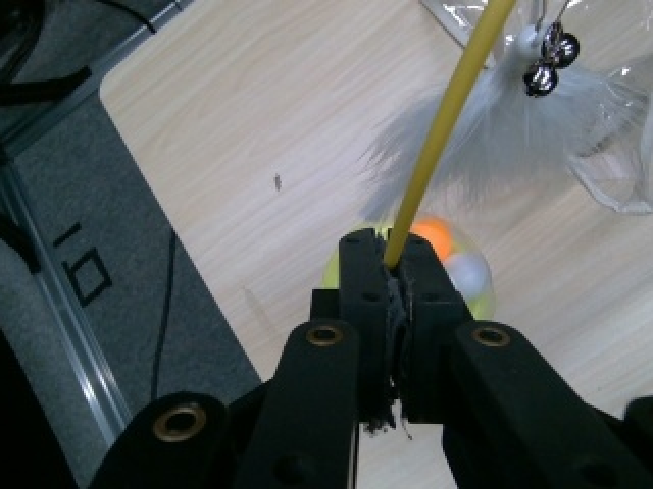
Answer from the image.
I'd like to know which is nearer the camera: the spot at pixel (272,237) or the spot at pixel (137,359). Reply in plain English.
Of the two, the spot at pixel (272,237) and the spot at pixel (137,359), the one nearest the camera is the spot at pixel (272,237).
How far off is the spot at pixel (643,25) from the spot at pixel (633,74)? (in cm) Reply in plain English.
The straight-line distance between the spot at pixel (633,74) and the spot at pixel (643,25) is 4.5 cm.
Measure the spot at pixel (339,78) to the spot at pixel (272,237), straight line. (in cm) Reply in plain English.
The segment joining the spot at pixel (339,78) and the spot at pixel (272,237) has a length of 16.3 cm.
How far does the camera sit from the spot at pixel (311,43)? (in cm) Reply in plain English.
The camera depth at the spot at pixel (311,43) is 42.9 cm.
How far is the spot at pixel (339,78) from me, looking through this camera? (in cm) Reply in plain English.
From the viewpoint of this photo, the spot at pixel (339,78) is 41.8 cm away.
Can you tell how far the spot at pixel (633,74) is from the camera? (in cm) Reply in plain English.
Measured from the camera, the spot at pixel (633,74) is 35.3 cm away.
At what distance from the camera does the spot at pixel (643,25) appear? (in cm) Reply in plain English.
Seen from the camera, the spot at pixel (643,25) lies at a depth of 35.7 cm.
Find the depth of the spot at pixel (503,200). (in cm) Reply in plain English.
The range from the camera to the spot at pixel (503,200) is 37.0 cm.
